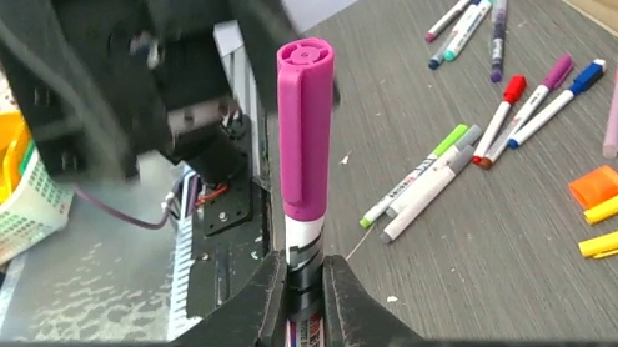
How far is the orange cap at pixel x=596, y=187 from my fingertips? Use meters. Return JSON. -> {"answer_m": 0.314}
